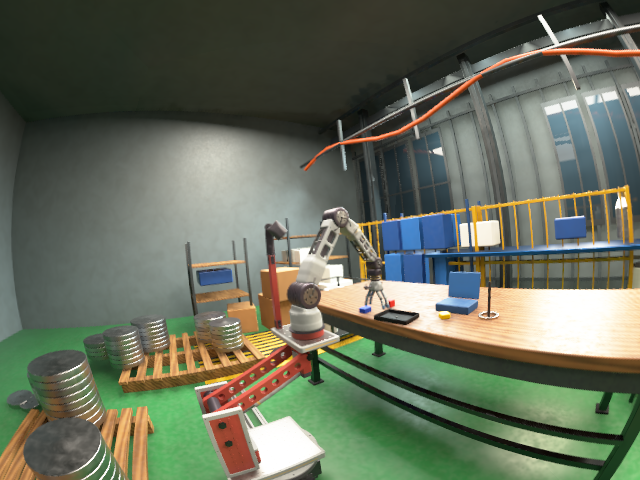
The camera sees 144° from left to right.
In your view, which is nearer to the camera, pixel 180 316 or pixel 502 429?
pixel 502 429

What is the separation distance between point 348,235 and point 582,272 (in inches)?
172.30

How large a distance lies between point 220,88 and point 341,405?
5.523m

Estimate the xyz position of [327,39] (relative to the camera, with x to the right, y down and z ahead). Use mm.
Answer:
(122, -3267, 3244)

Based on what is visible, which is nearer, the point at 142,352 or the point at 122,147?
the point at 142,352

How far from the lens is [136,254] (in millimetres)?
4194

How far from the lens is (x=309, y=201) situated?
6480mm

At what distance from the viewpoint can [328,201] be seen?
6804mm

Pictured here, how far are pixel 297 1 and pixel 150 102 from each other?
372.2 cm

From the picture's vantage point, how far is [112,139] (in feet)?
12.691

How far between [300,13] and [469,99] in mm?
3675

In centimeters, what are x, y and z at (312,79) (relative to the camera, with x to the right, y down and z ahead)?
(-15.1, -323.3, 441.9)

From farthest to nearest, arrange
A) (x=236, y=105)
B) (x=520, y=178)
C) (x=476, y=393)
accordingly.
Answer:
(x=236, y=105) → (x=520, y=178) → (x=476, y=393)

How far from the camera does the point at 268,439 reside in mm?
1062

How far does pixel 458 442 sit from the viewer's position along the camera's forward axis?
106.1 centimetres

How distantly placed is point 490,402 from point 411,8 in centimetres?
474.0

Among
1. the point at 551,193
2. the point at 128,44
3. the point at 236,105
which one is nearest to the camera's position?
the point at 128,44

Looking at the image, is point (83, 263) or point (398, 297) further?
point (83, 263)

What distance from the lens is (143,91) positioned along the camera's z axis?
3583 mm

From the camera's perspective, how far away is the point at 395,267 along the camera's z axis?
376.0cm

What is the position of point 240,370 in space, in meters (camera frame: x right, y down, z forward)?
(-0.842, 1.382, 2.358)

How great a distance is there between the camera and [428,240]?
10.588 feet

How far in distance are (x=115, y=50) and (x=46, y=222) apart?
3.625 metres
